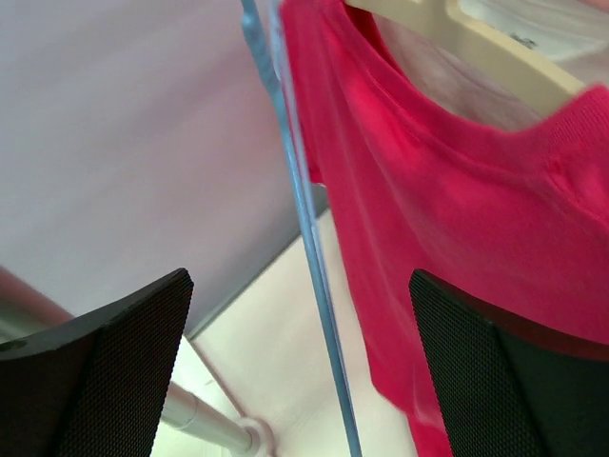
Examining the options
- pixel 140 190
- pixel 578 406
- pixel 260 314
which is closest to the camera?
pixel 578 406

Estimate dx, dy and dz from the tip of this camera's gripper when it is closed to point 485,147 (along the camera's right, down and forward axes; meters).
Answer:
(0.087, -0.060, 0.026)

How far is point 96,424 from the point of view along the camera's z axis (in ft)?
0.274

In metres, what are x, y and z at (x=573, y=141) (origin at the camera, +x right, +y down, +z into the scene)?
(0.094, -0.032, 0.128)

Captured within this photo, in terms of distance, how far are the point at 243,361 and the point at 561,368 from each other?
0.488 metres

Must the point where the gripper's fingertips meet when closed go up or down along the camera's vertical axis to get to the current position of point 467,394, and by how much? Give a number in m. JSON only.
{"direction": "down", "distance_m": 0.025}

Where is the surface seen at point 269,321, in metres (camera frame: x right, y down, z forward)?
(-0.052, 0.129, 0.536)

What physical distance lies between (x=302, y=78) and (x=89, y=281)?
0.303 m

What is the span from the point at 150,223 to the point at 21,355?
14.49 inches

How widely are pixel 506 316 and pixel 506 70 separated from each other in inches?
4.14

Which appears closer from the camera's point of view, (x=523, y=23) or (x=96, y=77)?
(x=523, y=23)

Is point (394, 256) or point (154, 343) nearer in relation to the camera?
point (154, 343)

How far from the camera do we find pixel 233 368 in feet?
1.653

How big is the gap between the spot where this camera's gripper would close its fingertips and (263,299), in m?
0.419

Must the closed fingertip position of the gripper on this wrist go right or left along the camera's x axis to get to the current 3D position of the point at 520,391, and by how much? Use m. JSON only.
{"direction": "right", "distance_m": 0.046}

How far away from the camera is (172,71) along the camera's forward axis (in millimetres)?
334

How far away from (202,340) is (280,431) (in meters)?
0.167

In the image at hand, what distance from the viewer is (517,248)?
0.176 meters

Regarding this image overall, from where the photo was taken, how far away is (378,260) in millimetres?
370

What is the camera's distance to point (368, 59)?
0.775 ft

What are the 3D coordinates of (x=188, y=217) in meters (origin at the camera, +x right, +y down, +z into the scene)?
(-0.142, -0.017, 0.450)

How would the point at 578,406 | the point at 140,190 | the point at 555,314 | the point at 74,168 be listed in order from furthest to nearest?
the point at 140,190, the point at 74,168, the point at 555,314, the point at 578,406

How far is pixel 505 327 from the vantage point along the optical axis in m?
0.087

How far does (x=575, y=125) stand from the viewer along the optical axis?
127mm

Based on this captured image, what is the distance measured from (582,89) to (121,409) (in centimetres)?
17.6

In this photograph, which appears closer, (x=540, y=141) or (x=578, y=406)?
(x=578, y=406)

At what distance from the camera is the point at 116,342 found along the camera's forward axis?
3.60 inches
